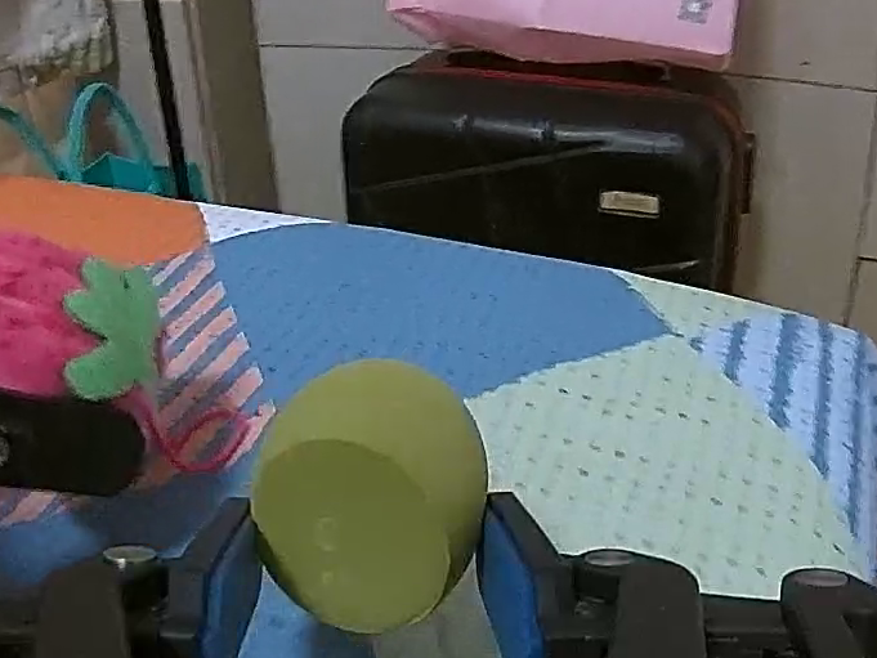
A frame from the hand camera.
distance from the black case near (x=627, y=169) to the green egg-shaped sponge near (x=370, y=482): 68 cm
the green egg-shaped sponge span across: 3 cm
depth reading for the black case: 77 cm
